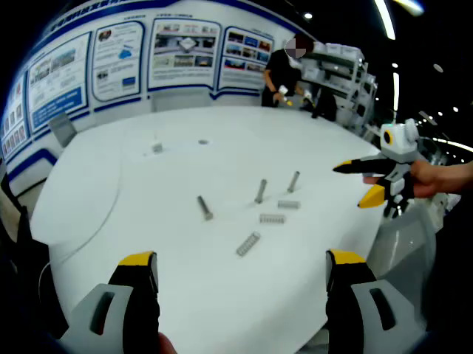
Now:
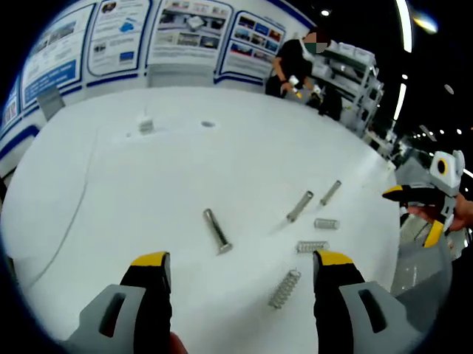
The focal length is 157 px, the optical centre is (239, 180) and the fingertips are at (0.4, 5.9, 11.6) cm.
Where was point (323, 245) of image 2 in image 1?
[283, 219]
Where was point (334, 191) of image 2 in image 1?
[296, 179]
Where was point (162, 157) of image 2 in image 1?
[170, 168]
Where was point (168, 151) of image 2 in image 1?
[175, 164]
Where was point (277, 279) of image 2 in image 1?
[243, 238]
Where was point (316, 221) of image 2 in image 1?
[279, 202]
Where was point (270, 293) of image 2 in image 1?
[237, 246]
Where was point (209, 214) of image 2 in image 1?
[200, 198]
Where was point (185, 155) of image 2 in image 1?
[187, 166]
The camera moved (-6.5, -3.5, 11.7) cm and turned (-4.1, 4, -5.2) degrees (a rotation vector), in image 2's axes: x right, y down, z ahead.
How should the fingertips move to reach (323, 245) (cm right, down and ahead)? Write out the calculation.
Match in image 1: (283, 219)
Lens distortion: too large to triangulate
Estimated depth ≈ 19.5 cm
Right of the camera ≈ 12.5 cm
Down from the camera ≈ 9.7 cm
From the fingertips = (right, down, depth) - fingertips = (12.5, 9.7, 19.5) - (0.4, 5.9, 11.6) = (12.1, 3.8, 7.9) cm
Between the fingers? no
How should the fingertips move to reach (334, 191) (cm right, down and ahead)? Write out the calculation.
Match in image 1: (296, 179)
Lens distortion: too large to triangulate
Estimated depth ≈ 25.4 cm
Right of the camera ≈ 17.7 cm
Down from the camera ≈ 2.0 cm
From the fingertips = (right, down, depth) - fingertips = (17.7, 2.0, 25.4) - (0.4, 5.9, 11.6) = (17.3, -3.9, 13.8) cm
Between the fingers? no
